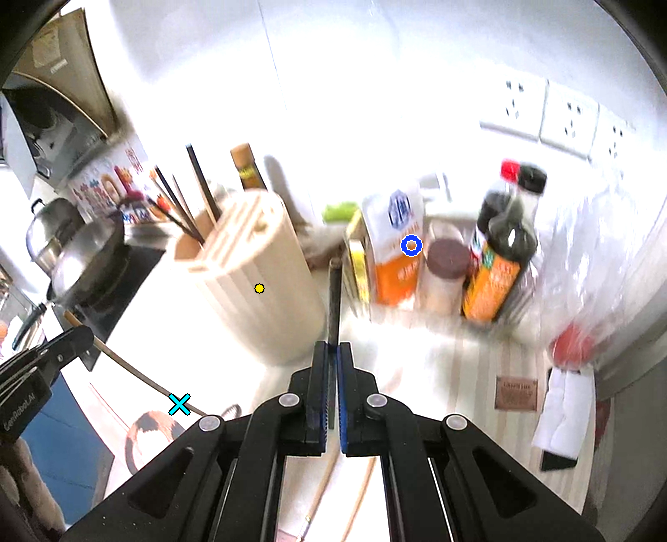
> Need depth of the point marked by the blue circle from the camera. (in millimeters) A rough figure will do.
312 millimeters
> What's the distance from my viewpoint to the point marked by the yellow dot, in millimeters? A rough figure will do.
233 millimeters
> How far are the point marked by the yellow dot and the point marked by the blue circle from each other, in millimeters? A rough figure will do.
193 millimeters
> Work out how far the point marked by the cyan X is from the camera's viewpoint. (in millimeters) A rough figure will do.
331 millimeters
